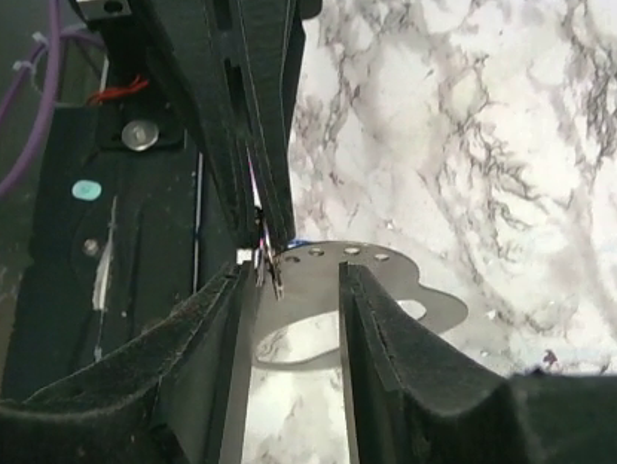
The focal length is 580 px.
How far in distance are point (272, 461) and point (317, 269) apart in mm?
234

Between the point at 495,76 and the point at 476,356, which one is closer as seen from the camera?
the point at 476,356

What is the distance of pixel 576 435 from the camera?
1.22 inches

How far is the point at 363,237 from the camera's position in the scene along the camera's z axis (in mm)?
432

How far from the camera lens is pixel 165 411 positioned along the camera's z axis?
0.067 metres

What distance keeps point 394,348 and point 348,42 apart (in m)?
0.472

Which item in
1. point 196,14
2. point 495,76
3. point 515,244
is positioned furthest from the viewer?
point 495,76

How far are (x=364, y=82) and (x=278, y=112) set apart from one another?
0.369 meters

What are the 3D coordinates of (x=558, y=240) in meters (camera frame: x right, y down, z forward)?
(0.184, 0.006, 0.425)

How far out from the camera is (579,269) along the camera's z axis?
16.31 inches

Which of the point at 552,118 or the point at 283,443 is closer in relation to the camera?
the point at 283,443

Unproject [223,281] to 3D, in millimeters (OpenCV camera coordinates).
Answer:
(-18, 11, 126)

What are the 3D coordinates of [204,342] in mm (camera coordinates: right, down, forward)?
(-16, 17, 93)

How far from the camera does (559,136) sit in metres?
0.466

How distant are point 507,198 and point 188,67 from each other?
1.162 feet

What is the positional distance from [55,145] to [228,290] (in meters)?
0.413

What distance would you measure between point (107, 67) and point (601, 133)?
1.392 ft

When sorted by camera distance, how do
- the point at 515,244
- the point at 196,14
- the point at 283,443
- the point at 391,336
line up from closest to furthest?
the point at 391,336, the point at 196,14, the point at 283,443, the point at 515,244

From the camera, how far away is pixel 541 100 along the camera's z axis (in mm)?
483

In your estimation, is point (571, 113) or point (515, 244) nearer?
point (515, 244)

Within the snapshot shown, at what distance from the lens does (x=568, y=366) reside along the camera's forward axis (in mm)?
385

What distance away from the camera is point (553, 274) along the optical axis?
1.357 feet

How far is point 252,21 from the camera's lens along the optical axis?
0.446 ft
